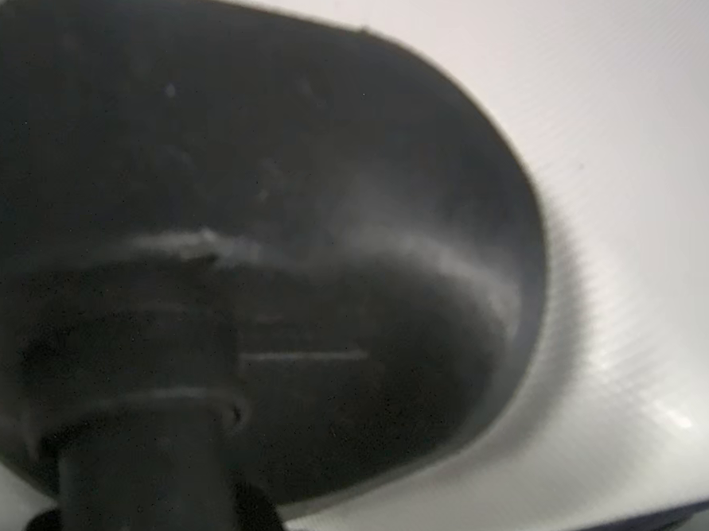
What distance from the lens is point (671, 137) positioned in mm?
103

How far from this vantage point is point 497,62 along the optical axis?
0.285ft

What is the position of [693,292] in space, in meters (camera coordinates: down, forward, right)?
(0.004, 0.084, 0.040)

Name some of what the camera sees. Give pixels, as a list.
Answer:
- black caster wheel (146, 524)

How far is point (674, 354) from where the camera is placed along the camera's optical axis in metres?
0.077

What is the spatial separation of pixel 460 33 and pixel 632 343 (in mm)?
44

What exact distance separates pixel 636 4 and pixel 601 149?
51 mm

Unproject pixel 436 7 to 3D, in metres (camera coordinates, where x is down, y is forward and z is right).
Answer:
(-0.034, 0.086, 0.010)

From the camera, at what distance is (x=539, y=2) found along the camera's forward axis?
10.4 centimetres

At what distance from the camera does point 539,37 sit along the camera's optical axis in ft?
0.320

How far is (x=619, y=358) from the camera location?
0.244ft

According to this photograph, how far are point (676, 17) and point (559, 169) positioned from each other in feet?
0.238

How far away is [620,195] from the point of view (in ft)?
0.283

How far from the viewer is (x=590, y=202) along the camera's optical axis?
0.082m
